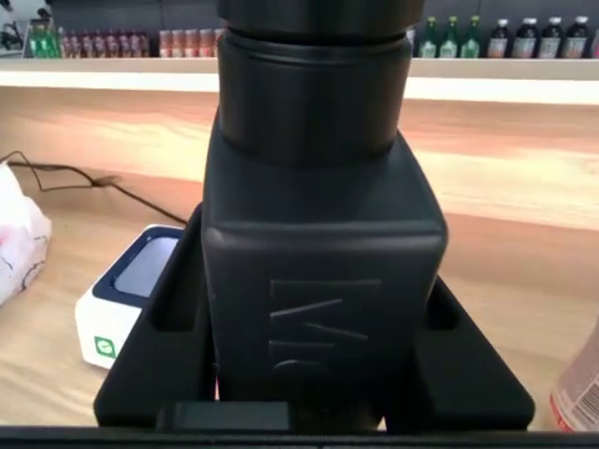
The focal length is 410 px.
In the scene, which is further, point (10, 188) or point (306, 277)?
point (10, 188)

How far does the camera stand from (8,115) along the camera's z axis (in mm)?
651

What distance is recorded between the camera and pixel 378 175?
6.9 cm

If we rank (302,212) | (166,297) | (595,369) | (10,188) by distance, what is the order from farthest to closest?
1. (10,188)
2. (595,369)
3. (166,297)
4. (302,212)

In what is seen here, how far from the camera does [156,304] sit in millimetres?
83

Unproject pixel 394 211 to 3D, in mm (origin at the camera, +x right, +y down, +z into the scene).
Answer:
(14, -2, 63)

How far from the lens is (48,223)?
0.43m

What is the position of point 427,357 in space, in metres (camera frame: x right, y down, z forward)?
(0.024, 0.025, 0.078)

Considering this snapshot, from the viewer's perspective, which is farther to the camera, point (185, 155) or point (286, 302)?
point (185, 155)

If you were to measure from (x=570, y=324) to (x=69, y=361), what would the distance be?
410 millimetres

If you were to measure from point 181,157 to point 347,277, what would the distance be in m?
0.58

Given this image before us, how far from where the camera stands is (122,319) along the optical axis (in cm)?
27.1

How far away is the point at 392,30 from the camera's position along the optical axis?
5.9 cm

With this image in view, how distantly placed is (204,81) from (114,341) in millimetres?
270

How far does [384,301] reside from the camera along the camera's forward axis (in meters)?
0.07

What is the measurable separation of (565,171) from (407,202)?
0.48 m

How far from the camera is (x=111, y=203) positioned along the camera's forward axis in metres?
0.55

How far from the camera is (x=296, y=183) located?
6.6cm

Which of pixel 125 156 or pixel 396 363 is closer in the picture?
pixel 396 363

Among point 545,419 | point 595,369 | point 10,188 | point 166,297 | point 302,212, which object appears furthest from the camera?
point 10,188

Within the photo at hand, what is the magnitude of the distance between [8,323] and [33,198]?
27.6 centimetres

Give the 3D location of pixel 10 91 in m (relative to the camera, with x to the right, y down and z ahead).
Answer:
(-0.477, -0.220, 0.626)

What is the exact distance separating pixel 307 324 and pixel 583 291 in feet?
1.35
